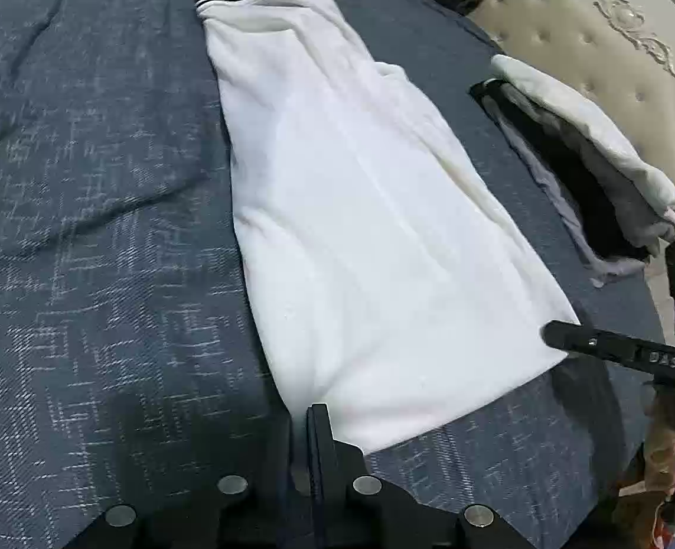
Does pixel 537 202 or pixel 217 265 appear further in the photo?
pixel 537 202

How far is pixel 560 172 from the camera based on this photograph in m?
0.436

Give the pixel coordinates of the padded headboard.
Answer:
(620, 32)

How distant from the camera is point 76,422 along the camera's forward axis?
3.97 inches

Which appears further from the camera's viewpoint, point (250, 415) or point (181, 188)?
point (181, 188)

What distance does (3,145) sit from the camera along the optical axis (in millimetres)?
135

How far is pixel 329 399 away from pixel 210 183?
0.456 feet

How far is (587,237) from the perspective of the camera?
0.416 m

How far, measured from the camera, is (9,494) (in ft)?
0.233

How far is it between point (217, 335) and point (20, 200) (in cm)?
13.0

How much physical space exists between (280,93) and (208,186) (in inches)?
2.72

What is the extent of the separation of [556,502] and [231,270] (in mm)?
277

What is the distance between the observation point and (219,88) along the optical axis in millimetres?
225

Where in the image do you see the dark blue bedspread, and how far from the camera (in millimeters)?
(30,268), 117 millimeters

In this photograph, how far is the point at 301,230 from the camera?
6.16 inches

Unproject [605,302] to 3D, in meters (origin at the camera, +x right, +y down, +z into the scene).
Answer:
(0.343, 0.022, 0.378)

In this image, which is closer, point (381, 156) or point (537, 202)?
point (381, 156)

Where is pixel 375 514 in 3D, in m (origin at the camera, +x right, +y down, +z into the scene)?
(0.009, 0.048, 0.063)

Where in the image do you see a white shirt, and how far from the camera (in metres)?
[355, 197], 0.181 metres

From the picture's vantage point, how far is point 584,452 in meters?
0.237
